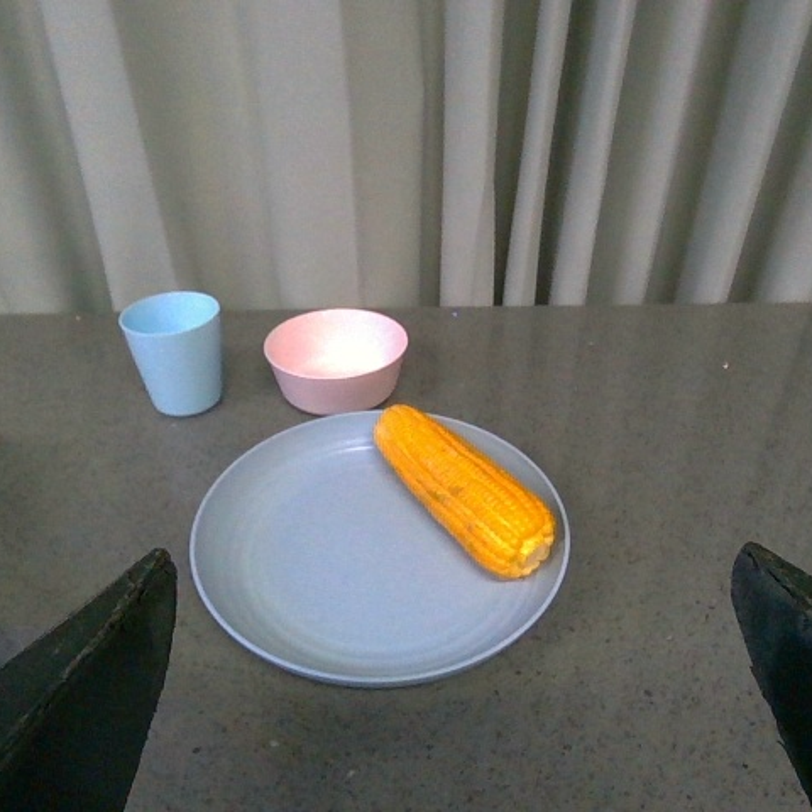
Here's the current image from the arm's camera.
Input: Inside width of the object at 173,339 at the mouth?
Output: 7 centimetres
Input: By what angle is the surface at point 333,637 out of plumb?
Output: 89°
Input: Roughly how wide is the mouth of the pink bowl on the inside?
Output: 11 centimetres
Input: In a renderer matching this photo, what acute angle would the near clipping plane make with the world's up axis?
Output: 33°
